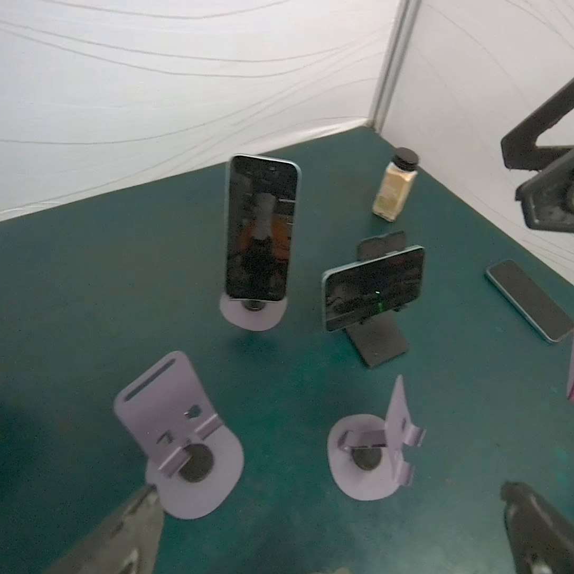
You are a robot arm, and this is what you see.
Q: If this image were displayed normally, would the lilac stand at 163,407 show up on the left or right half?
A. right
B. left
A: B
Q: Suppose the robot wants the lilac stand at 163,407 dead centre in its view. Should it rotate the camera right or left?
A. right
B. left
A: B
